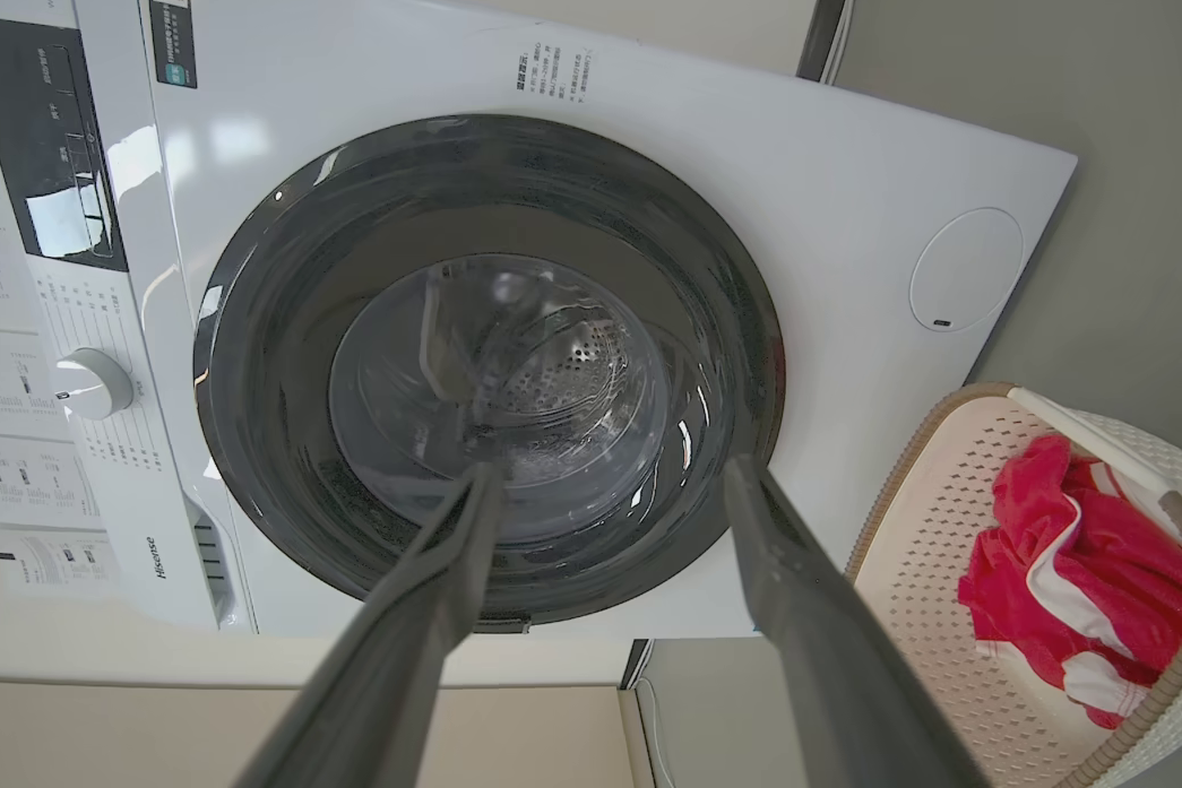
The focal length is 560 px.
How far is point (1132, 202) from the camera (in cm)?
44.6
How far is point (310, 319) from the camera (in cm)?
45.9
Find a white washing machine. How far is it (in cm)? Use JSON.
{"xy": [433, 235], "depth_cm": 43.8}
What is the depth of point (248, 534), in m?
0.58
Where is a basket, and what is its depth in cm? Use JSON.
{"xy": [1037, 744], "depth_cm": 45.2}
